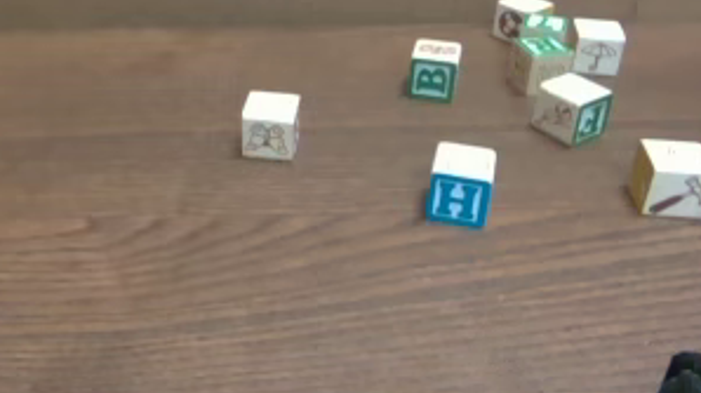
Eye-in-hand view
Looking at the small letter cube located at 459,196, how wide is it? To grasp the small letter cube located at 459,196, the gripper must open about 3.0 centimeters.
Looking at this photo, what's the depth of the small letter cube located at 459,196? As far as I can tell, the small letter cube located at 459,196 is 38.7 centimeters from the camera.
